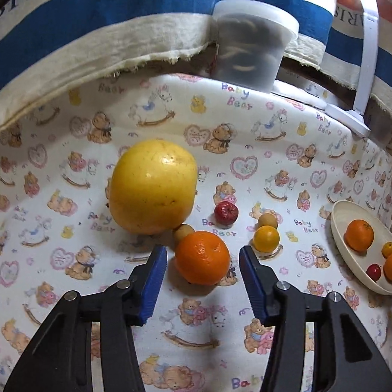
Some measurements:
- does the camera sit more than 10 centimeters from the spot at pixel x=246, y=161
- yes
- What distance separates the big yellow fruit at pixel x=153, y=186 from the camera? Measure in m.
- 0.132 meters
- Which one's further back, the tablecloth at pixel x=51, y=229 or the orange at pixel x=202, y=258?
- the tablecloth
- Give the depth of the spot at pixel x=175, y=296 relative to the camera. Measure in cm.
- 13.5 centimeters
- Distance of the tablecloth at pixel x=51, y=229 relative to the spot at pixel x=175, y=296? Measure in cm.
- 15.5 centimeters
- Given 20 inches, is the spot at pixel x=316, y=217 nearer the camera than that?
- yes
